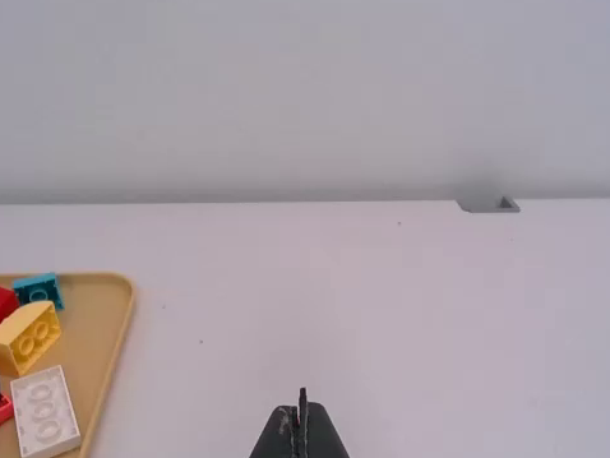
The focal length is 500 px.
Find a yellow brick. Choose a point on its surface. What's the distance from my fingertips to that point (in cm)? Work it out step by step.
Where the fingertips would meet: at (292, 433), depth ≈ 9.5 cm
Yellow brick: at (26, 338), depth ≈ 34.1 cm
Forward = object depth - fingertip depth = 34.1 - 9.5 = 24.6 cm
Right of the fingertips ≈ -18.3 cm
Down from the fingertips ≈ 2.5 cm
Distance = √(forward² + right² + down²) = √(24.6² + (-18.3)² + 2.5²) = 30.8 cm
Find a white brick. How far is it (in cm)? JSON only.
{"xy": [45, 415], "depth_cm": 30.3}
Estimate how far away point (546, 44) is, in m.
0.512
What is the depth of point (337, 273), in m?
0.452
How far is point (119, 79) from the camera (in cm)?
50.9
